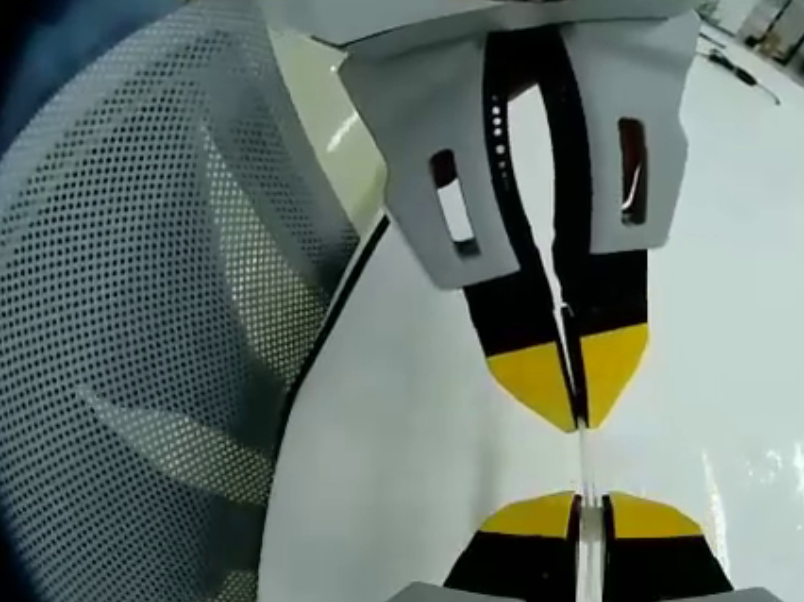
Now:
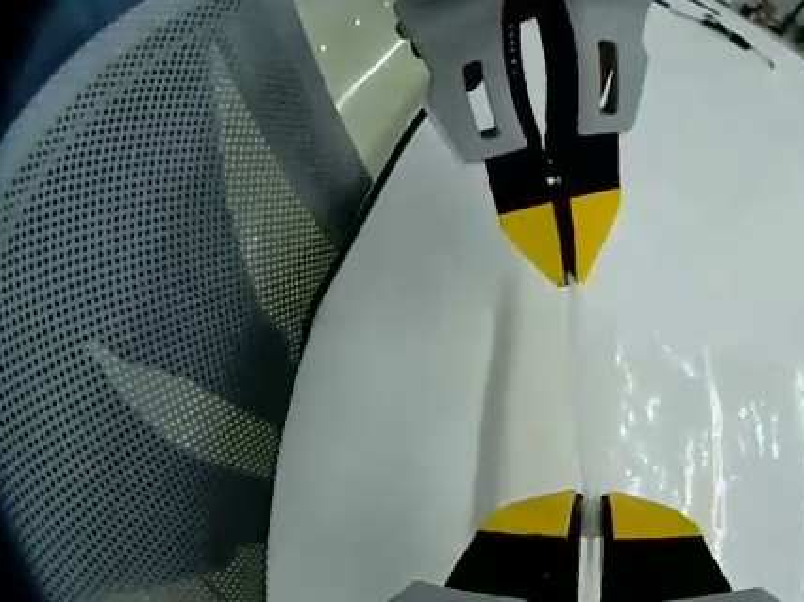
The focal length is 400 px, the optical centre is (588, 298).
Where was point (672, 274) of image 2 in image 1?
[670, 344]
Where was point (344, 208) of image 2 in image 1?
[331, 268]
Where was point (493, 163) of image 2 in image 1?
moved
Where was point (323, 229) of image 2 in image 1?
[311, 290]
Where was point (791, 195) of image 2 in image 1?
[796, 245]
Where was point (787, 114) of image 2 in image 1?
[792, 154]
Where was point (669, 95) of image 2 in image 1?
hidden
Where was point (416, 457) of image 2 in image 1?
[403, 539]
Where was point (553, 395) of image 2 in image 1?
[542, 479]
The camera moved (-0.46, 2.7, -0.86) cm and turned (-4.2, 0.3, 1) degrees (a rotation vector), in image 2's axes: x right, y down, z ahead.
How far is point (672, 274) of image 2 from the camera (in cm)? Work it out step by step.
Same point in image 1: (670, 344)
Lens distortion: small
Corrected for the turn = (670, 344) rotated by (4.2, -0.3, -1) degrees = (668, 313)
Disparity in y = 313 - 274 = 39 px
Pixels from centre = 313 - 298 = 15 px
Depth = (focal length * move down - pixels from centre * move ahead) / disparity = (400 * 2.7 - 15 * (-0.86)) / 39 = (1080 - (-12.9)) / 39 = 1092.9 / 39 = 28.0 cm
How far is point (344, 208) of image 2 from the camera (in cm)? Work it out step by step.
Same point in image 1: (331, 268)
Lens distortion: too large to triangulate
Depth by eye ≈ 21.8 cm
